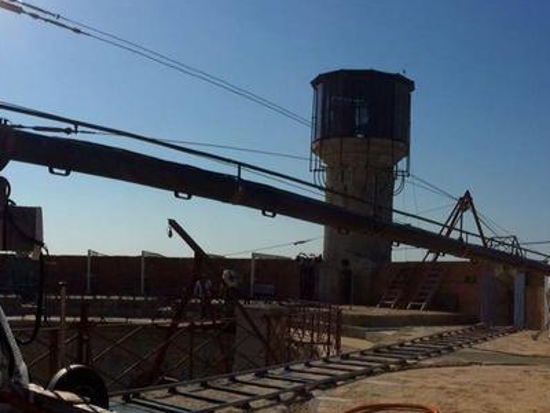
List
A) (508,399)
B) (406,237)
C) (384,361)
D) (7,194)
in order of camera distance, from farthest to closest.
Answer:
(406,237)
(384,361)
(508,399)
(7,194)

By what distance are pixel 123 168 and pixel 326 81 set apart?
85.4ft

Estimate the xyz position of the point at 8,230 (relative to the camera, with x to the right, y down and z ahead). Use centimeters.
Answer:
(-239, 22, 668)

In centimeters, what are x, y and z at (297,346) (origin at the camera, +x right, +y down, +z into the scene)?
(59, 369, 2023)

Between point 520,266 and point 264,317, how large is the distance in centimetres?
755

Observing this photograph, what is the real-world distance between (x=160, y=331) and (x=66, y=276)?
10.9 m

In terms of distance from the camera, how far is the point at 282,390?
903 cm

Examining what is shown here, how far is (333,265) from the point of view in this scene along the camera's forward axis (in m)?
31.8

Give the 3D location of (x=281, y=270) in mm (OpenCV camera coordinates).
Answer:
(253, 2754, 32839)

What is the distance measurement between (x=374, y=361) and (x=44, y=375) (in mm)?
11726

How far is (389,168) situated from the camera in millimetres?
32773

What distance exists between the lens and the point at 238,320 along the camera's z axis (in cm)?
2200

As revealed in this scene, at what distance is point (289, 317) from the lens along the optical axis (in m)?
20.6

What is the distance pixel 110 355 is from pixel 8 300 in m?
5.11

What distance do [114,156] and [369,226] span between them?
5988 mm

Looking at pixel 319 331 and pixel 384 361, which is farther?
pixel 319 331

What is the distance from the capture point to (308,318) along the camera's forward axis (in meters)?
20.0

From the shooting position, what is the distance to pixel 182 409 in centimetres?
781

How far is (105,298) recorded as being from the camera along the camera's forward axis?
87.8ft

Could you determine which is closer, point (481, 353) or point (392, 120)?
point (481, 353)

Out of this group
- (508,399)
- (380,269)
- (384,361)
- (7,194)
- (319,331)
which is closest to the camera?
(7,194)

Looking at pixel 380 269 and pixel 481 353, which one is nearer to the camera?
pixel 481 353

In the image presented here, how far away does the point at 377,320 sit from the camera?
23.7m
